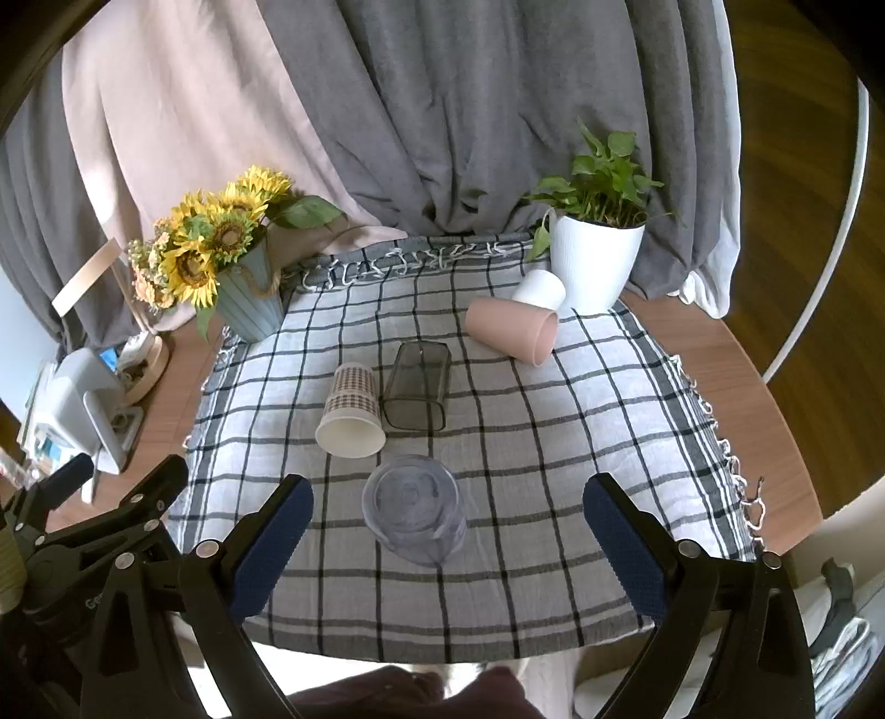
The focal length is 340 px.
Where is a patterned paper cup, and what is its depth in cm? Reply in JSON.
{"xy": [352, 412], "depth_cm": 32.6}
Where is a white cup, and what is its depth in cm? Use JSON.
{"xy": [540, 288], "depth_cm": 44.1}
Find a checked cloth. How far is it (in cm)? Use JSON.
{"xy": [526, 470], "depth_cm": 33.9}
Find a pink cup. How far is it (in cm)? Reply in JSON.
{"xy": [512, 329], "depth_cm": 39.8}
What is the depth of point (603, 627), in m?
0.22
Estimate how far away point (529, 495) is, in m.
0.32
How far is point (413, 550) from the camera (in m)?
0.20
